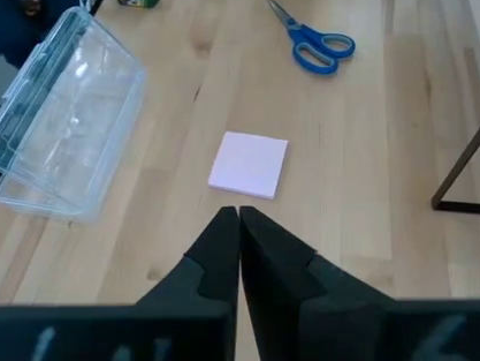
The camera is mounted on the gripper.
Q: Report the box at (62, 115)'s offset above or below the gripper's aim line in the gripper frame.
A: 40 mm down
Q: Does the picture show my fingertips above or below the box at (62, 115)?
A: Below
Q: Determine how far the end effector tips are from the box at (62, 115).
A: Roughly 353 mm
